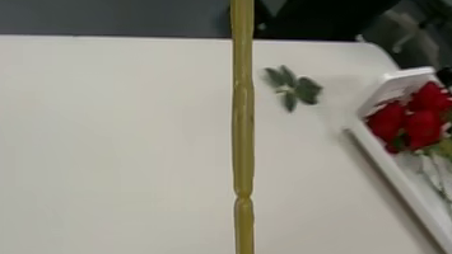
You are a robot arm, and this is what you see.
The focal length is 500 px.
Measure the width of the red flower seen at x=420, y=128 from the image.
A. 0.123 metres B. 0.065 metres
-> B.
